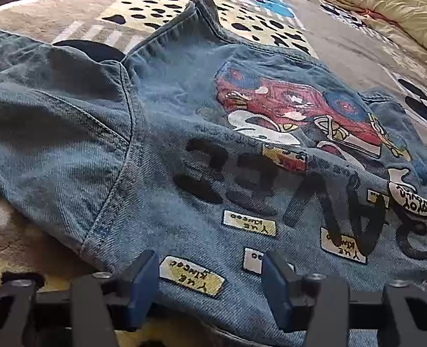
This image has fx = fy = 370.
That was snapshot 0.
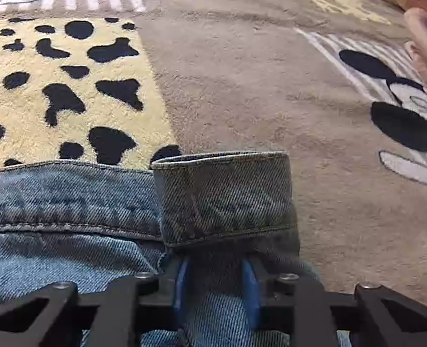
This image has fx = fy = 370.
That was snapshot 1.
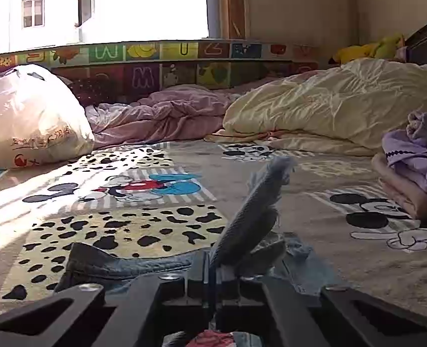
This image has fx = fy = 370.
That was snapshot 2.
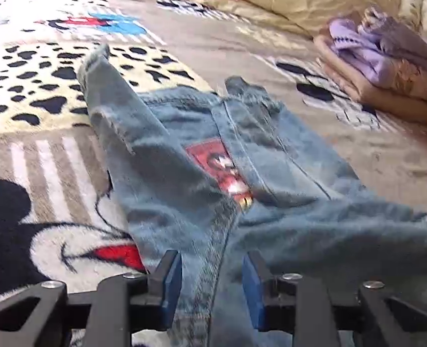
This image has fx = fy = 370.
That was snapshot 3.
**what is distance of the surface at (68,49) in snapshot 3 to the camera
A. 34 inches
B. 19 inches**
B

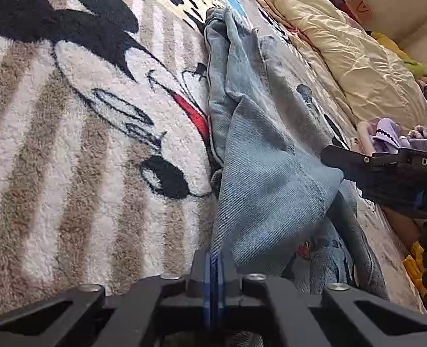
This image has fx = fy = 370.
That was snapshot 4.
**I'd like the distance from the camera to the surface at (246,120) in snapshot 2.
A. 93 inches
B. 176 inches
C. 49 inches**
C

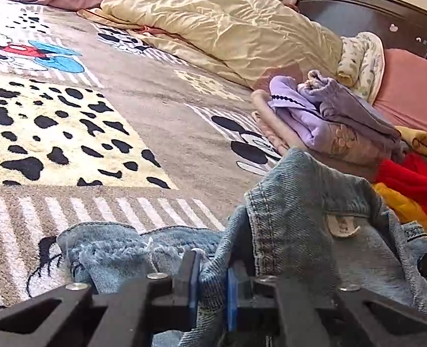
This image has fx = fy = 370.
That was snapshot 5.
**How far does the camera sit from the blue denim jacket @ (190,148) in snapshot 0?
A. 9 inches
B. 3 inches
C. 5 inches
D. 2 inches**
A

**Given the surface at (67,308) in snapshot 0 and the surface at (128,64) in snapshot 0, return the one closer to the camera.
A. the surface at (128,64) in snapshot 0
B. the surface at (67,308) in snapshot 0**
B

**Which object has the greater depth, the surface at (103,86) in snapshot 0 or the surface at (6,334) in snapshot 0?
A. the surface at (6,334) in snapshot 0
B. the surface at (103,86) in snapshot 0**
B

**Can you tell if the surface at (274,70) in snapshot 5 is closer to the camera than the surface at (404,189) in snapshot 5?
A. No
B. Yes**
A

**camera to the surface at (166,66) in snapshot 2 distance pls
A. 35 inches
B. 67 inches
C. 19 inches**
B

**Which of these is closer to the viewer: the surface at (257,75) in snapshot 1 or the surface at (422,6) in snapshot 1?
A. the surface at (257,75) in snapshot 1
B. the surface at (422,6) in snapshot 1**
A

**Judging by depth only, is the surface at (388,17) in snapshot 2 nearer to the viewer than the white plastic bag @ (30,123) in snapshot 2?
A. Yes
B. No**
B

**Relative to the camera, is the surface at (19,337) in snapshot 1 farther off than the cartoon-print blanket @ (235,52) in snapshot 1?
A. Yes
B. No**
B

